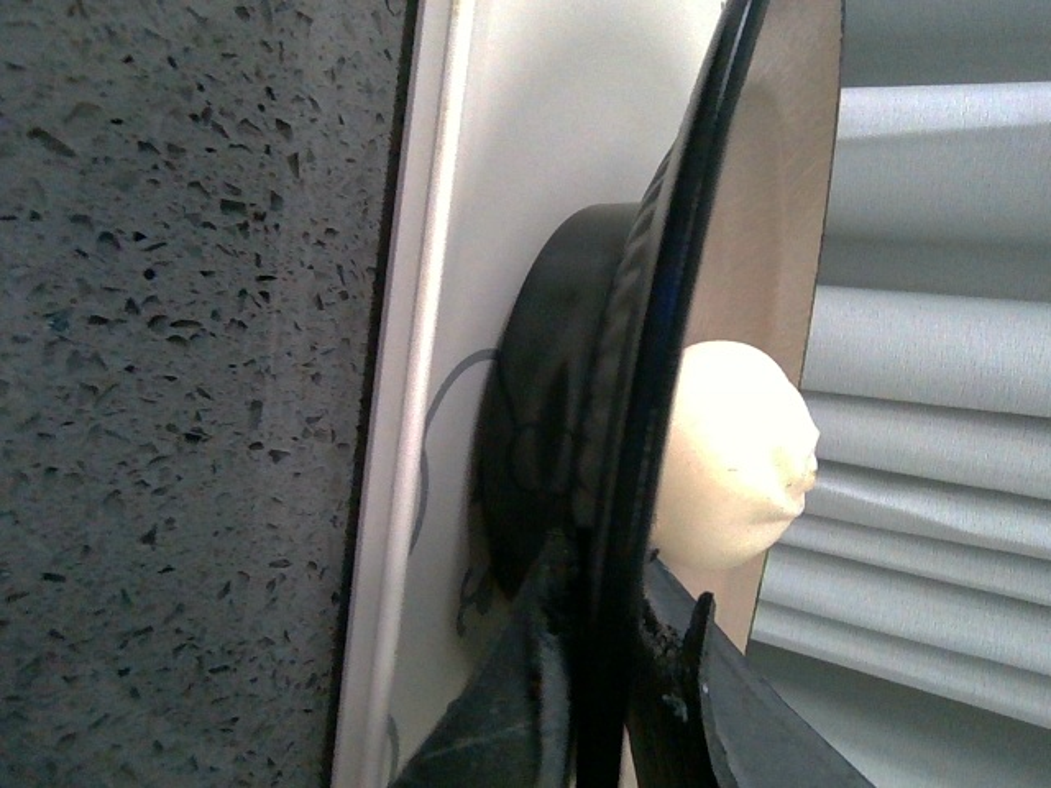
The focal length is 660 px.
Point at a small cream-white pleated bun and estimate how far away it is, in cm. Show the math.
Location: (739, 471)
Edges: (722, 569), (760, 352)
Apparent span = sqrt((760 - 722)^2 + (569 - 352)^2) = 220 px
Physical span ≈ 5.1 cm
Depth = focal length * physical span / apparent span = 660 * 5.1 / 220 = 15.3 cm
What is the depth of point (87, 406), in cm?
7.1
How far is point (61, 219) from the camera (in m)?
0.066
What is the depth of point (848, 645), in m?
0.354
